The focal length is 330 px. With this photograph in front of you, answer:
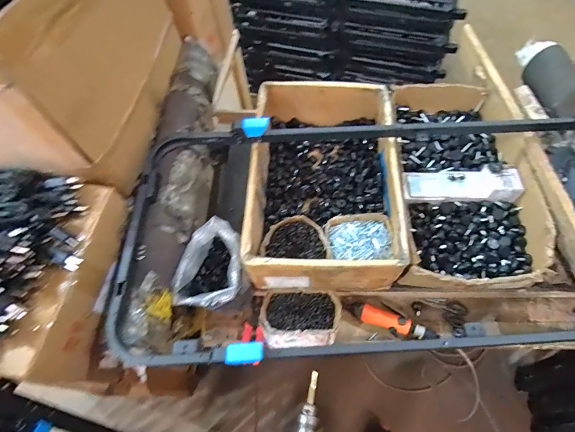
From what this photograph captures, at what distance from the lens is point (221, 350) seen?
54.1 cm

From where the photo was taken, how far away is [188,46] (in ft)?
3.244

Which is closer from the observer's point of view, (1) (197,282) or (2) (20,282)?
(2) (20,282)

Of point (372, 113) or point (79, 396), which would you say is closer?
point (372, 113)

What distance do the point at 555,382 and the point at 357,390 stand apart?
0.708 m

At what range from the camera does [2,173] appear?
679 mm

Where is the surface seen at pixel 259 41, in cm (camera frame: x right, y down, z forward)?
(-14.0, -90.5, 174.6)

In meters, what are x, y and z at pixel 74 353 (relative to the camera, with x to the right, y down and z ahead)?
(-0.371, 0.242, 0.624)

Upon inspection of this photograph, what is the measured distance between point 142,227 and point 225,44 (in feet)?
2.722

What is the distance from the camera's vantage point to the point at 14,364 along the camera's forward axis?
55.1cm

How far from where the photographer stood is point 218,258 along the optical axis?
31.92 inches

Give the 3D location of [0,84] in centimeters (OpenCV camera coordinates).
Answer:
(-42.0, -19.4, 53.4)

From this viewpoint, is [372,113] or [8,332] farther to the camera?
[372,113]

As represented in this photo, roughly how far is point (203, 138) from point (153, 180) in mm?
149

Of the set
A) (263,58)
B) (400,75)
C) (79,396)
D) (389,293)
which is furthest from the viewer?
(263,58)

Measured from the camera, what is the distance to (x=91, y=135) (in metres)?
0.674

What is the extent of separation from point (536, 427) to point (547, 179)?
3.415 feet

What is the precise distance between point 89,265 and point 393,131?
2.267 feet

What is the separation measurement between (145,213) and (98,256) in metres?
0.119

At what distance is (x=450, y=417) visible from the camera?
3.940 feet

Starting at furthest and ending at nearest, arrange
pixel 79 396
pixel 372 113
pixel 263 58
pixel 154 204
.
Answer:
1. pixel 263 58
2. pixel 79 396
3. pixel 372 113
4. pixel 154 204

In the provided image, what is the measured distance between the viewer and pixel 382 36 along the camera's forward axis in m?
1.430

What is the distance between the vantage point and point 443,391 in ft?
4.036
